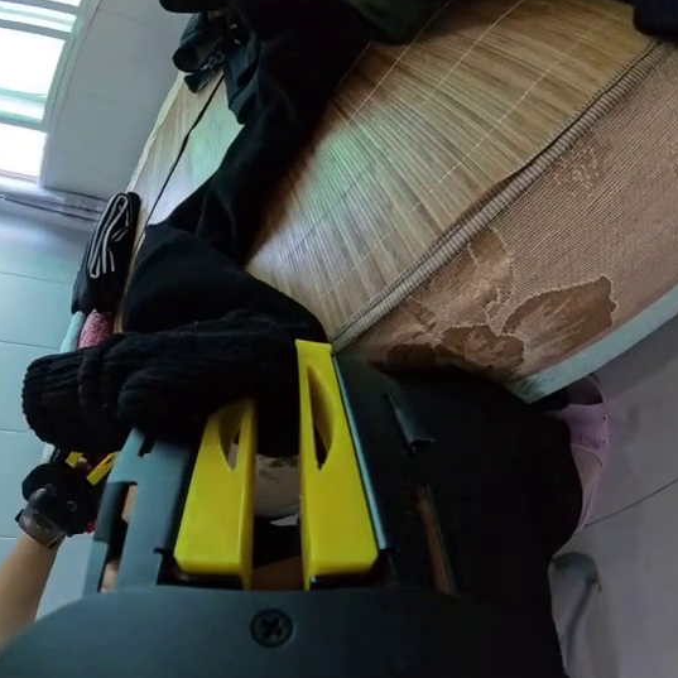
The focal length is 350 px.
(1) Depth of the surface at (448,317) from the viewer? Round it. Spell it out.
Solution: Twenty-six centimetres.
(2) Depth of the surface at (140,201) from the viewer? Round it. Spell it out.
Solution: One hundred twenty-six centimetres.
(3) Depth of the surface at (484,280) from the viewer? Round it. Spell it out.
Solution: Twenty-four centimetres.
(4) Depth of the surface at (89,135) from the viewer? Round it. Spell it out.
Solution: Two hundred centimetres.
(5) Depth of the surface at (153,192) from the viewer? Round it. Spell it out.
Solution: One hundred seven centimetres.
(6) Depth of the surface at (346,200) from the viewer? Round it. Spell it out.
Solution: Thirty-one centimetres.
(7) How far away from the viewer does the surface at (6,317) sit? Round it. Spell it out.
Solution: One hundred seventy-nine centimetres.
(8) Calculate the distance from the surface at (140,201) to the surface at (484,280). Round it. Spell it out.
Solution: One hundred forty-seven centimetres.
